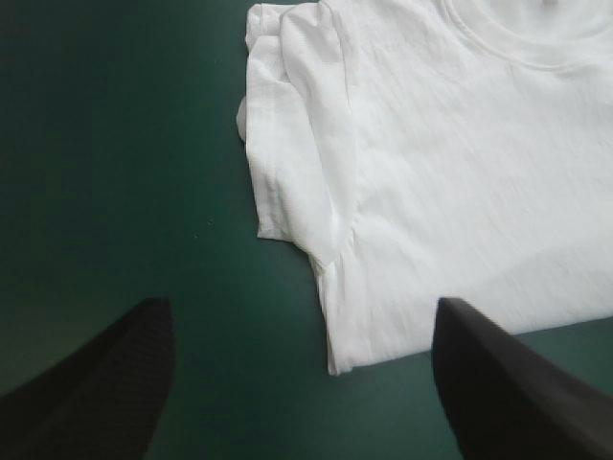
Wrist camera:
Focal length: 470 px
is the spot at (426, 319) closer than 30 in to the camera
yes
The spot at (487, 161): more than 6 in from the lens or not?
yes
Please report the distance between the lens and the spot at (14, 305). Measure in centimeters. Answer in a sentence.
Measured from the camera, the spot at (14, 305) is 33.4 cm away.
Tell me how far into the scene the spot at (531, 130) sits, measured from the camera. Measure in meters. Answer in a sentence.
The estimated depth of the spot at (531, 130) from the camera is 0.368 m.
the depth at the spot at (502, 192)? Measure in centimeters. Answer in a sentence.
From the viewpoint of this photo, the spot at (502, 192) is 35.7 cm away.
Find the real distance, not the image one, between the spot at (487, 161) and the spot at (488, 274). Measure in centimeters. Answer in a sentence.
The distance of the spot at (487, 161) from the spot at (488, 274) is about 8.6 cm.
